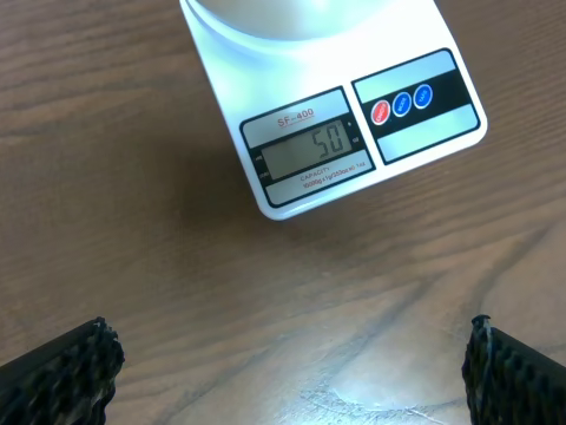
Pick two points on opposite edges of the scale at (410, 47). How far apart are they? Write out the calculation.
Real size ≈ 15.2 cm
Edges: (223, 113), (446, 26)
Size in the image = sqrt((446 - 223)^2 + (113 - 26)^2) = 239 px
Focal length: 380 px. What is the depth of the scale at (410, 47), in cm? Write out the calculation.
Depth = focal length * real size / size in the image = 380 * 15.2 / 239 = 24.2 cm
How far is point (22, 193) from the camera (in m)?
0.230
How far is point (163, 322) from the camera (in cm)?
22.0
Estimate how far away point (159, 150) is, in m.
0.238
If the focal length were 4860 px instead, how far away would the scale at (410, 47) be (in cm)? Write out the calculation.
Depth = focal length * real size / size in the image = 4860 * 15.2 / 239 = 309.1 cm
